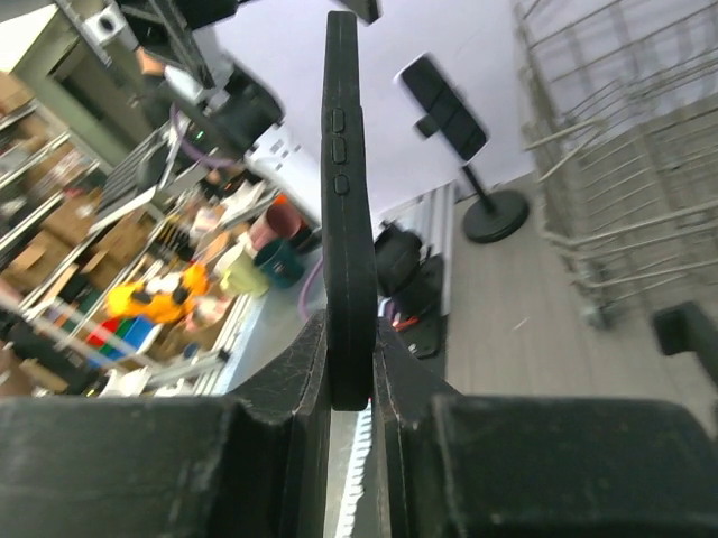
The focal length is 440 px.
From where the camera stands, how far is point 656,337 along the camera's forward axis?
0.804 feet

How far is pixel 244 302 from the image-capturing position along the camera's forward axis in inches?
40.92

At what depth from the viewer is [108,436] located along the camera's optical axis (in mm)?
32

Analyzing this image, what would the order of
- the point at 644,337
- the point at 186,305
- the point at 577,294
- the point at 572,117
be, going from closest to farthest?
the point at 644,337 < the point at 577,294 < the point at 572,117 < the point at 186,305

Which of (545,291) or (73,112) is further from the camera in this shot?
(73,112)

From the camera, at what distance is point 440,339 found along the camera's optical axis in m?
0.592

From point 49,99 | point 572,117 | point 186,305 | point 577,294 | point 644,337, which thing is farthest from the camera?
point 49,99

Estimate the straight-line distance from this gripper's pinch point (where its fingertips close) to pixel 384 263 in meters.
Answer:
0.422

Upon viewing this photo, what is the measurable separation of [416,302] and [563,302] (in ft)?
0.630

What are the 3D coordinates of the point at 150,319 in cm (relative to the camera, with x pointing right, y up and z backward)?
(-132.1, -32.4, -275.0)

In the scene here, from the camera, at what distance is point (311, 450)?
6.4 cm

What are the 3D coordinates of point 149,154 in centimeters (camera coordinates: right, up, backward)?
(-36.3, 19.7, -75.1)

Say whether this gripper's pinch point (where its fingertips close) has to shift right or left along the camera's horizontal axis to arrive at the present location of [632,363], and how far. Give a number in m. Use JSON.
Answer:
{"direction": "right", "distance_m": 0.267}

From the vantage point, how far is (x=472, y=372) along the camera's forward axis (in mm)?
529

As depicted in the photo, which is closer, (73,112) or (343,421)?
(343,421)

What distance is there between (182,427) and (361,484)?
1.758 ft

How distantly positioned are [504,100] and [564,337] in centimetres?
43.7

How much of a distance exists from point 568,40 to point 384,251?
431mm

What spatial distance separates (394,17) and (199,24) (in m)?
0.506

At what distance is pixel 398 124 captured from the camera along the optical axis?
31.64 inches

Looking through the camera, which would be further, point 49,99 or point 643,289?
point 49,99

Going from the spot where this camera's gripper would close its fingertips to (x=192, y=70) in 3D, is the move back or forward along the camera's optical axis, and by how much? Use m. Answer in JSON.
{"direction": "forward", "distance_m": 0.062}

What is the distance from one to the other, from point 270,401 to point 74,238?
13.094ft

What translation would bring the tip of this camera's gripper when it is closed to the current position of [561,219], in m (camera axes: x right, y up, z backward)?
(0.208, 0.069, -0.298)

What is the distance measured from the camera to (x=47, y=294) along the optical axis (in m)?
3.015

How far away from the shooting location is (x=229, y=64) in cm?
51.7

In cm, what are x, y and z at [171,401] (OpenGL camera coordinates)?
(-1.5, -1.0, -3.4)
